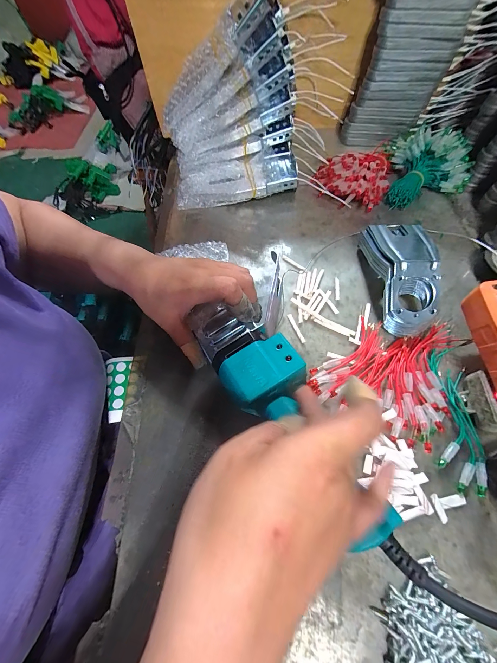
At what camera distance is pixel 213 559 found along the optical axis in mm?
102

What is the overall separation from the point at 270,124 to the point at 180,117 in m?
0.13

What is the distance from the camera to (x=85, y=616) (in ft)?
0.75

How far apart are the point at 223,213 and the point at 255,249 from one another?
0.316ft

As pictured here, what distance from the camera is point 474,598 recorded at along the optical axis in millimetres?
191

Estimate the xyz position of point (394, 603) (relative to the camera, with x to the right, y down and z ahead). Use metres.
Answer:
(0.104, 0.194, 0.188)

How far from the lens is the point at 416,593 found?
7.47 inches

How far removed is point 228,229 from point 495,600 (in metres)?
0.45

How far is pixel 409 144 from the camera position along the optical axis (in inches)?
15.19

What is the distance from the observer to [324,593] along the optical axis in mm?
194

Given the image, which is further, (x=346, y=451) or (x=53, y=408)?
(x=53, y=408)

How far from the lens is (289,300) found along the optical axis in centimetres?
32.3

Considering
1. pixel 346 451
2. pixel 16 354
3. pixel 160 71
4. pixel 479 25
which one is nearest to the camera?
pixel 346 451

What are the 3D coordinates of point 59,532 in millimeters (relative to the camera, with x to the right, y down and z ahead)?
(-124, 132, 174)

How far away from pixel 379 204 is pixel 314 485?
417 millimetres

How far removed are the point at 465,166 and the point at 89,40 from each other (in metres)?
1.06

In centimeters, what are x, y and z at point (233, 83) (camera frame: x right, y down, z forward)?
(-1.9, -32.9, 35.0)

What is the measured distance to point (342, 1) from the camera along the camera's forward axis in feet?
1.18

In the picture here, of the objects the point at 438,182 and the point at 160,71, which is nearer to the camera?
the point at 438,182

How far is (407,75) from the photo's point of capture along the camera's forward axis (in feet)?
1.25

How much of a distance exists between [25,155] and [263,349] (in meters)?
2.73

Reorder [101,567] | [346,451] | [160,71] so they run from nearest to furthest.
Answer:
[346,451] < [101,567] < [160,71]

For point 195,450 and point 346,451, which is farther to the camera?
point 195,450
